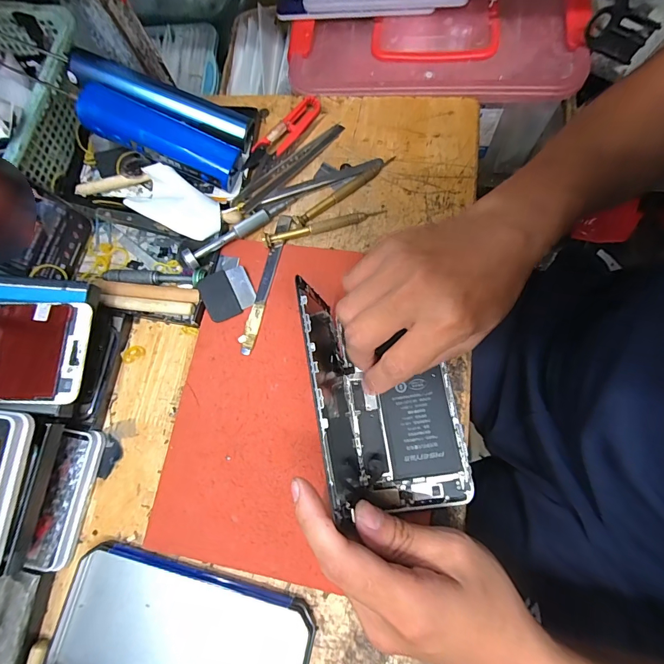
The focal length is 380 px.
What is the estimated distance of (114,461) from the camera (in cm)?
30.5

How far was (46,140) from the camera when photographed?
34.1 cm

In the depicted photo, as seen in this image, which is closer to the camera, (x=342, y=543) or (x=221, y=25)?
(x=342, y=543)

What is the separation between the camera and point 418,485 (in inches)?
10.66

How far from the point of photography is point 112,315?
0.333 metres

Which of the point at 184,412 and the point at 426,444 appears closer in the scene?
the point at 426,444

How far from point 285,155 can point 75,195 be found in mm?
200

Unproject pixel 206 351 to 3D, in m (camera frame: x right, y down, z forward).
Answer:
(-0.104, 0.016, 0.315)

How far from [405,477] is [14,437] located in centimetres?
26.0

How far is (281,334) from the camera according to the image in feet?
1.029

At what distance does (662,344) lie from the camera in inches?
11.48

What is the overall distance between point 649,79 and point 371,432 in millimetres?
327

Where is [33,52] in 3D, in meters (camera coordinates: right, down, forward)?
(-0.295, -0.276, 0.378)

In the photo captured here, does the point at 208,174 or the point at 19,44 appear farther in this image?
the point at 19,44

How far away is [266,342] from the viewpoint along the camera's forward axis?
12.32 inches

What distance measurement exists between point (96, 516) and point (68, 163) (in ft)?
1.049

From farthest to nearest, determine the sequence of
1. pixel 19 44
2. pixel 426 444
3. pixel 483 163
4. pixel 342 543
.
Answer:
1. pixel 483 163
2. pixel 19 44
3. pixel 426 444
4. pixel 342 543

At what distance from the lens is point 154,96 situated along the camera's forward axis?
0.330 meters

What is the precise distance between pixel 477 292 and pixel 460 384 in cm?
9.5

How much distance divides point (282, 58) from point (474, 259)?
444 millimetres

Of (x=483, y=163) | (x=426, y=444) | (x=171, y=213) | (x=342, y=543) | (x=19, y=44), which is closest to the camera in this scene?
(x=342, y=543)

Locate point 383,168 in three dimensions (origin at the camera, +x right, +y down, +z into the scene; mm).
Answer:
(47, -150, 349)

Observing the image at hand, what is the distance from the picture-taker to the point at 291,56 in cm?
43.2
